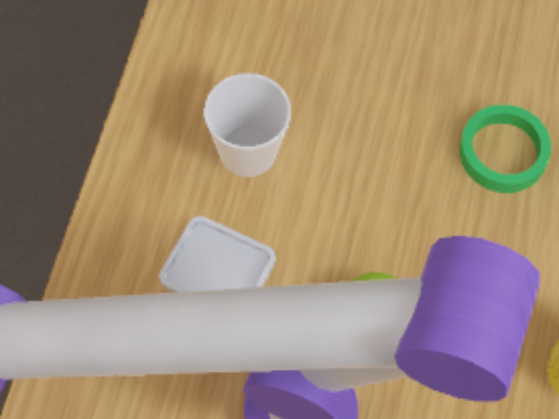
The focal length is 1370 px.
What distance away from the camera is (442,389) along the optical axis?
3.384 ft

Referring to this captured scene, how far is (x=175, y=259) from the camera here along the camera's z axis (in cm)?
145.7

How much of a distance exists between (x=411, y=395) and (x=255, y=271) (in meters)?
0.208

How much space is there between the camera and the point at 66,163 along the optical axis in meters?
2.289

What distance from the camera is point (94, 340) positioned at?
1.135 meters

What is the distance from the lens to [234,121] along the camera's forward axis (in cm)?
151.0

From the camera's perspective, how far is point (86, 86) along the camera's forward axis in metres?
2.352

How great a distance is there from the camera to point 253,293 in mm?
1085

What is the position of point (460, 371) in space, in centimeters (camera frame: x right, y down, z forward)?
(13.0, 11.5, 98.4)

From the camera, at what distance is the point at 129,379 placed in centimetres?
140.4

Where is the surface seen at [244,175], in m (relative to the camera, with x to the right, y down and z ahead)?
(-0.038, -0.037, 1.500)

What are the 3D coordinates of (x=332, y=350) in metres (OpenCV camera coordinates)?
(0.040, 0.106, 1.040)

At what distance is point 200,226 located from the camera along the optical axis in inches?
57.99
